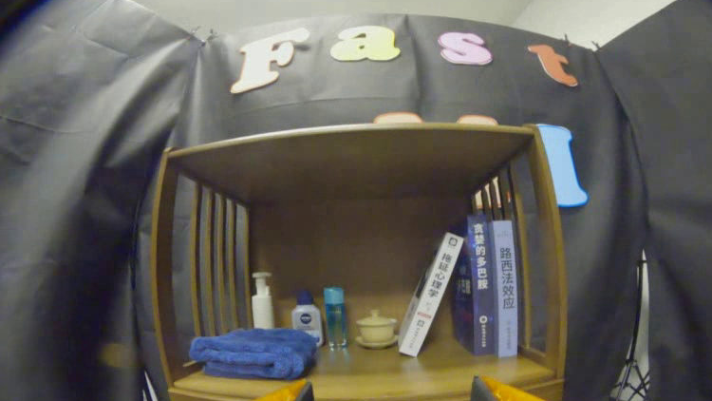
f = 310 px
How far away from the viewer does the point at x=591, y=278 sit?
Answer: 67.7 centimetres
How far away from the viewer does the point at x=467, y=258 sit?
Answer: 49.5 centimetres
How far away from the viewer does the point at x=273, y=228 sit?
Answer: 71.9 centimetres
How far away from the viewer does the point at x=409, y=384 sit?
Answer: 32.0 centimetres
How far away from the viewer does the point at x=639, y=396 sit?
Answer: 53.3 centimetres
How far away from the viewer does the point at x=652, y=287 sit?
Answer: 62.9 centimetres
